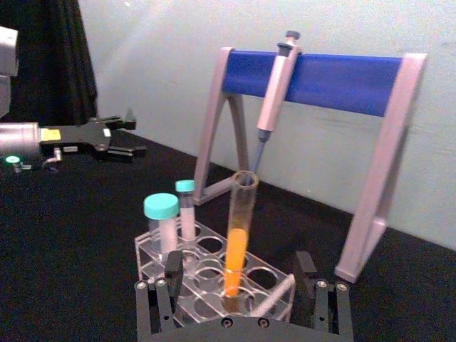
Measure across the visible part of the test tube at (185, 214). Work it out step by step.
Physical size: about 6.9 cm
Endpoints: (184, 179), (186, 239)
Size in the image = sqrt((186 - 184)^2 + (239 - 179)^2) = 60 px
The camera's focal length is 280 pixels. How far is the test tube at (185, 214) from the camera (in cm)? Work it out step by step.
Distance from the camera = focal length * physical size / size in the image = 280 * 6.9 / 60 = 32.2 cm
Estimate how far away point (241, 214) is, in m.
0.22
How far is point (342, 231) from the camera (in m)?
0.46
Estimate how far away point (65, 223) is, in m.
0.46
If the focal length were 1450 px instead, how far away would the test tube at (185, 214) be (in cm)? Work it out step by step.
Distance from the camera = focal length * physical size / size in the image = 1450 * 6.9 / 60 = 166.8 cm
